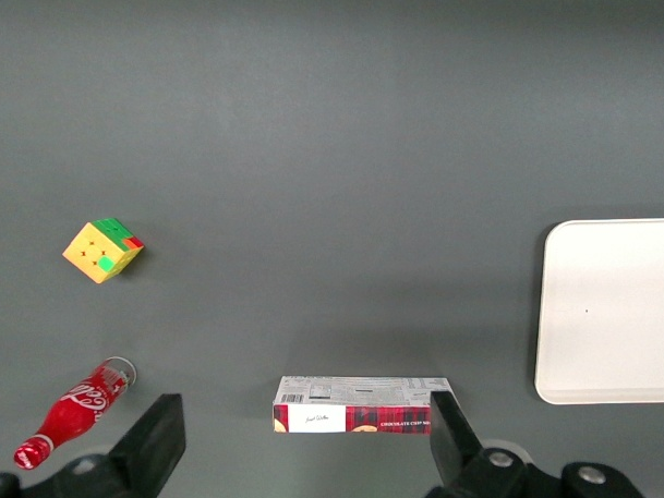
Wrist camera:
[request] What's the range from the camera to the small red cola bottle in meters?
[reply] In this image, the depth of the small red cola bottle is roughly 0.479 meters.
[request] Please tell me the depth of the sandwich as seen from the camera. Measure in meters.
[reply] I can't find the sandwich in this picture.
